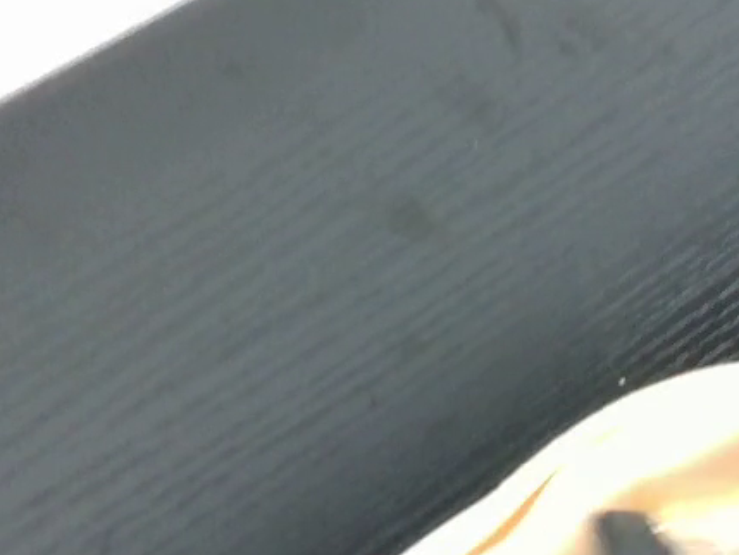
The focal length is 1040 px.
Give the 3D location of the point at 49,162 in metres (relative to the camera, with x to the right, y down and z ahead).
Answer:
(-0.086, -0.031, 0.285)

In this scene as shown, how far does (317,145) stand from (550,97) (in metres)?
0.067

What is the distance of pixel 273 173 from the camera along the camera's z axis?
28.4cm

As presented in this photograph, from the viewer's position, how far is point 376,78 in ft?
0.971

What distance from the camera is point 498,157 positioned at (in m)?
0.285

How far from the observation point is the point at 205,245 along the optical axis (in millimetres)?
274

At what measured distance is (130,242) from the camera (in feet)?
0.901

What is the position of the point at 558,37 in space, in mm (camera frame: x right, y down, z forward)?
(55, -69, 303)

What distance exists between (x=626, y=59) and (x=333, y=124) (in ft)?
0.283

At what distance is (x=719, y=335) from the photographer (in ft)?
0.868

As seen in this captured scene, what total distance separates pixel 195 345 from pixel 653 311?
118 mm

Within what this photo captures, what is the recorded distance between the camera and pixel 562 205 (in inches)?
10.97

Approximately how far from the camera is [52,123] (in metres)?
0.291

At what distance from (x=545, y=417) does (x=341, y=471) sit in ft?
0.172

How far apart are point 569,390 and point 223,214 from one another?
102mm

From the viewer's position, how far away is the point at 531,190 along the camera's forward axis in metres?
0.281

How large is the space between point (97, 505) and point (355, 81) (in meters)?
0.134

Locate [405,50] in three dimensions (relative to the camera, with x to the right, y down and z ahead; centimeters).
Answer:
(1.0, -6.5, 30.0)
